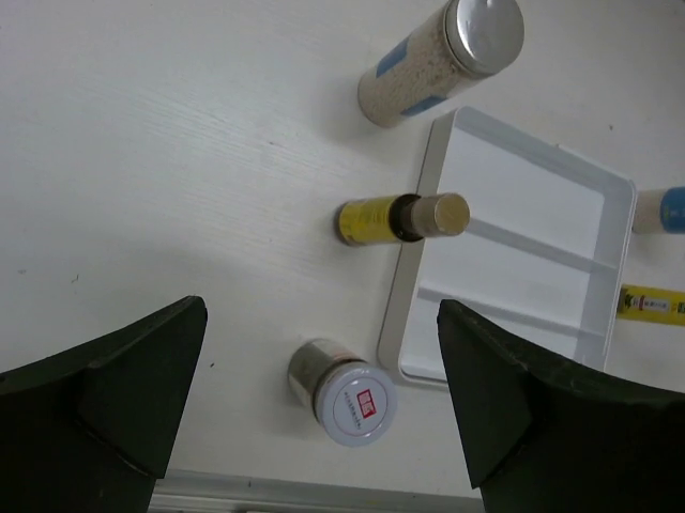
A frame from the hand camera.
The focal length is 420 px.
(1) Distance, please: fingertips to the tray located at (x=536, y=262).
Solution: Around 41.2 cm.
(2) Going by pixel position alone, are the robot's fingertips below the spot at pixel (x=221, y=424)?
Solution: No.
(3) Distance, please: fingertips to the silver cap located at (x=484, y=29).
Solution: Around 22.9 cm.
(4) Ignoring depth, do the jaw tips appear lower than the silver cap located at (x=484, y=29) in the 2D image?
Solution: Yes.
